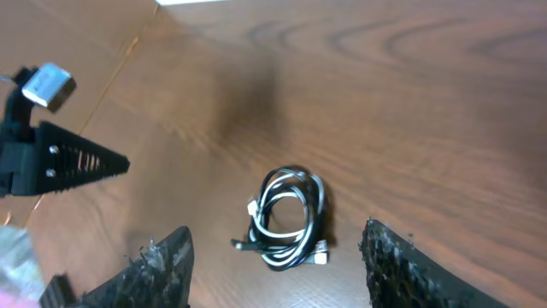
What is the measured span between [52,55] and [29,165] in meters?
0.709

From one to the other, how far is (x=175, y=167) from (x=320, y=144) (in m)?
0.293

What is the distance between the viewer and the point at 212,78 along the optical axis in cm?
57.2

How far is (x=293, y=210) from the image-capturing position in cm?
36.1

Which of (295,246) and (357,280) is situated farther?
(295,246)

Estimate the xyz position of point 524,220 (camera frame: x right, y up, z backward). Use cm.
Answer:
(22.0, -5.9, -23.9)

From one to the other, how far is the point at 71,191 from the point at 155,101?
1.128ft

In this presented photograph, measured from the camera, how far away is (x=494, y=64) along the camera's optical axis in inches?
11.71

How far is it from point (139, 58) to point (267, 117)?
0.574 metres

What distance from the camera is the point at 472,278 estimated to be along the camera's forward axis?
0.796 ft

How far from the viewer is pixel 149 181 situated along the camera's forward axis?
555 millimetres

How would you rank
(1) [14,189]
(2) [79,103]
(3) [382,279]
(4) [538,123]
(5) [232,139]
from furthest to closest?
(2) [79,103], (5) [232,139], (4) [538,123], (1) [14,189], (3) [382,279]

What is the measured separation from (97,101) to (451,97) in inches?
36.68

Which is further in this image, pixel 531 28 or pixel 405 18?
pixel 405 18

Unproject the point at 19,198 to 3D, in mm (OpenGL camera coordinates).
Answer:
(-728, -131, -794)

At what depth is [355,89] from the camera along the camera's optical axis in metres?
0.380

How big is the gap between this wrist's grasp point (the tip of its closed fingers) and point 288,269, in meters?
0.264

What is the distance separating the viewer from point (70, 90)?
11.71 inches

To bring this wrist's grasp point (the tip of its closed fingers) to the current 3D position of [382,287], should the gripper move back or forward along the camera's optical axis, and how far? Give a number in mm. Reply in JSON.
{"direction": "back", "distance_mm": 21}

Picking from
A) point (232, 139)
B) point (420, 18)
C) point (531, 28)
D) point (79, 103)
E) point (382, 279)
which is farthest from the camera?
point (79, 103)

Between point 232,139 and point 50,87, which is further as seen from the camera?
point 232,139

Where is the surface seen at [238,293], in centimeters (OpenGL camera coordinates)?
(-4.2, -18.3, -35.9)

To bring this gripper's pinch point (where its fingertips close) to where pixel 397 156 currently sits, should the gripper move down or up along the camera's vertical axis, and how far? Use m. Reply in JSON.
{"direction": "up", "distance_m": 0.031}

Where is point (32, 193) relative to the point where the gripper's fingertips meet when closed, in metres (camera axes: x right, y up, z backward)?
(-0.199, 0.000, -0.135)

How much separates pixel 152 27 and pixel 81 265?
679 millimetres

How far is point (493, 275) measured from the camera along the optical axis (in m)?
0.236

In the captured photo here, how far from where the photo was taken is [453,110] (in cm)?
30.2
